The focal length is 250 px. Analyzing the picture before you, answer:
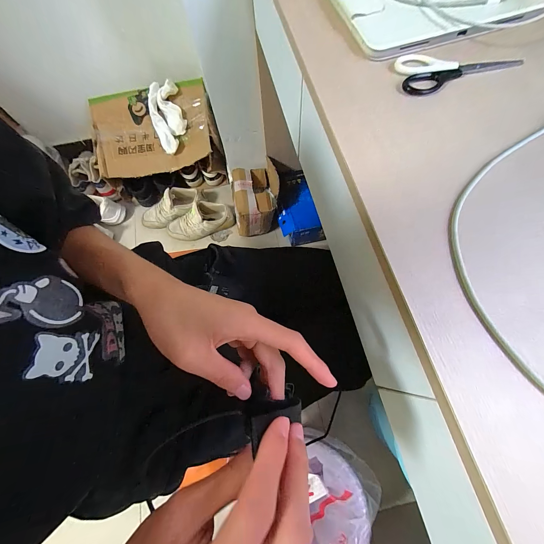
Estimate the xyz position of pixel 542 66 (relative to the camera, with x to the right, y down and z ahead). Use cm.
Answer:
(30.4, -23.0, 28.0)

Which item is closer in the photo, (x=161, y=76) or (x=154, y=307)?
(x=154, y=307)

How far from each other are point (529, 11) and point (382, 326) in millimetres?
396

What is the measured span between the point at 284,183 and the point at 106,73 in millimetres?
890

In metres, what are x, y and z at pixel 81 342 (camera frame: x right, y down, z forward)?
(-0.173, 0.064, 0.227)

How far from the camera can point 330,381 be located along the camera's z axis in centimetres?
18.7

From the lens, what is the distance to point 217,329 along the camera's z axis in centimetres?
17.8

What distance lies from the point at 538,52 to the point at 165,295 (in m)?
0.48

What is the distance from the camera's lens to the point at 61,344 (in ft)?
0.71

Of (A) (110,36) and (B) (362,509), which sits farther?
(A) (110,36)

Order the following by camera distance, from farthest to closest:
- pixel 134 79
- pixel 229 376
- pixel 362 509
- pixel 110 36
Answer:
pixel 134 79, pixel 110 36, pixel 362 509, pixel 229 376

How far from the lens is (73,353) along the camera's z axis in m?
0.22

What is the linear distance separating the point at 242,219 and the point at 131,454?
72.6 centimetres

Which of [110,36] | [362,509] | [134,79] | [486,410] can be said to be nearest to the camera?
[362,509]

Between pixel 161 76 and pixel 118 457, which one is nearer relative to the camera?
pixel 118 457

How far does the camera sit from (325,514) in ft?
2.03

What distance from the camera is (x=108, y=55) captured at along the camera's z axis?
0.99 meters

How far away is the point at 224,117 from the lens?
858mm

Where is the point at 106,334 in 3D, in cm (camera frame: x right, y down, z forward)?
(-16.8, 6.3, 25.5)

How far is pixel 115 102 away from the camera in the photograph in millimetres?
939

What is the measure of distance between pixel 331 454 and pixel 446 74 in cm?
69.4

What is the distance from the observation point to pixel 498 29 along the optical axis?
0.950 feet

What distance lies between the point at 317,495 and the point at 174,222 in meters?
0.99
